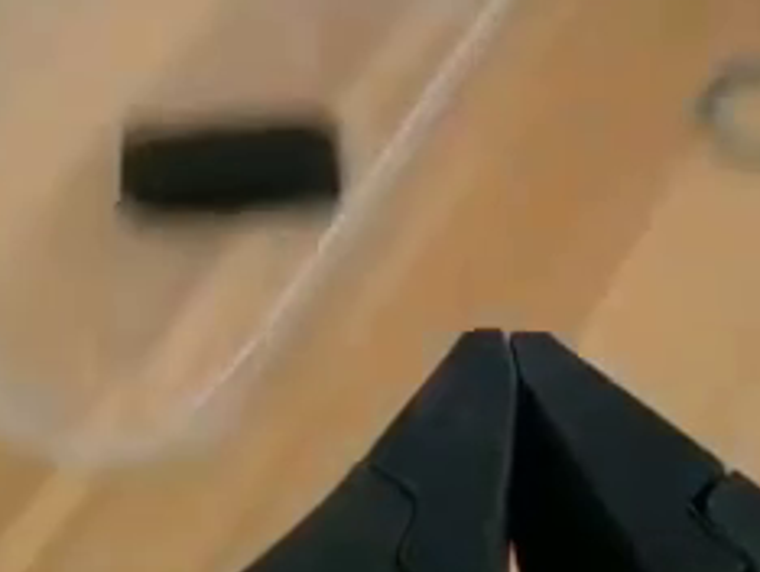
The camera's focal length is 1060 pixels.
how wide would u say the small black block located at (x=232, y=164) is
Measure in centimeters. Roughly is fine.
3 cm
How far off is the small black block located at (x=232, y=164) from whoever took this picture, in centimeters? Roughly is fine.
28 cm
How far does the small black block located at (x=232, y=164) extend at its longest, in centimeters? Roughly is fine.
6 cm
